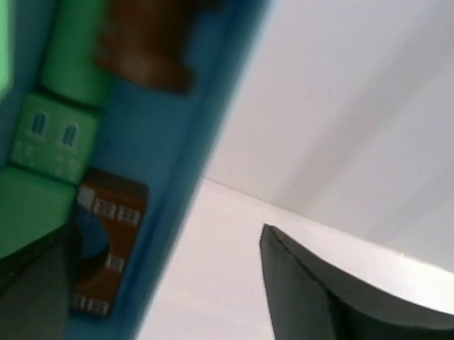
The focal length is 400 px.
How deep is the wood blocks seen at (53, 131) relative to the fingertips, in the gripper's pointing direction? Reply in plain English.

The forward distance from the fingertips along the gripper's pointing direction to the wood blocks seen at (53, 131) is 2.8 cm.

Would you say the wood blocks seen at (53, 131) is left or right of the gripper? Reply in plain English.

For alignment with the wood blocks seen at (53, 131), the direction of travel is left.

